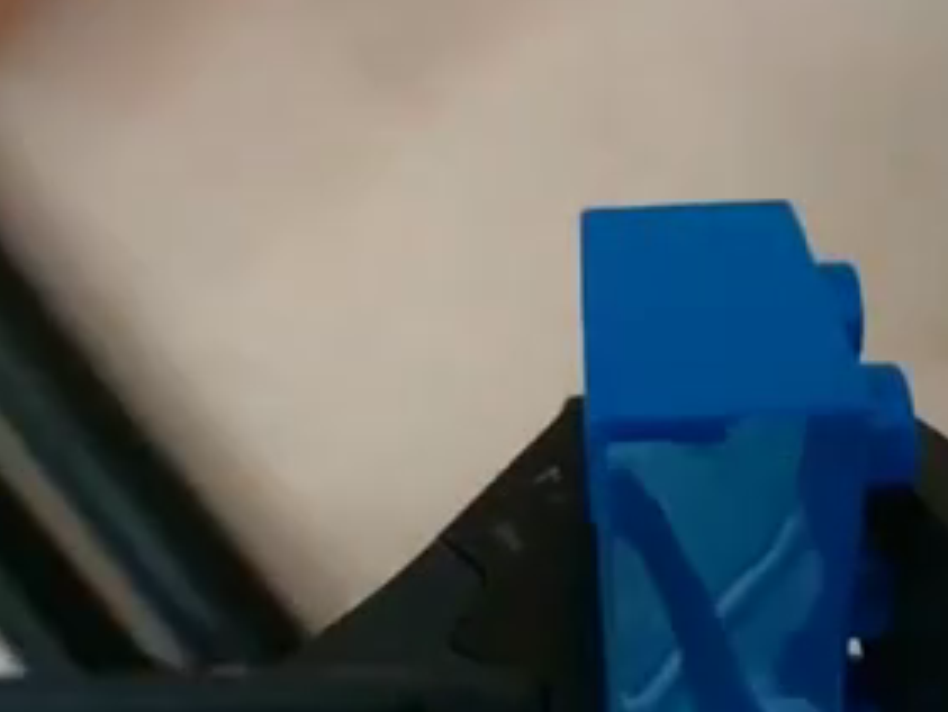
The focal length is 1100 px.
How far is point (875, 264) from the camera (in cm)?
20.3
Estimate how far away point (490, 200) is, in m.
0.23
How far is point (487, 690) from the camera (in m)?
0.05
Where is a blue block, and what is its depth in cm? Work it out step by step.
Pixel: (747, 430)
Edges: (600, 542), (860, 535)
Span in the image = √((860 − 600)² + (542 − 535)²) = 260 px
Actual span ≈ 1.8 cm
Depth = focal length × actual span / span in the image = 1100 × 1.8 / 260 = 7.6 cm
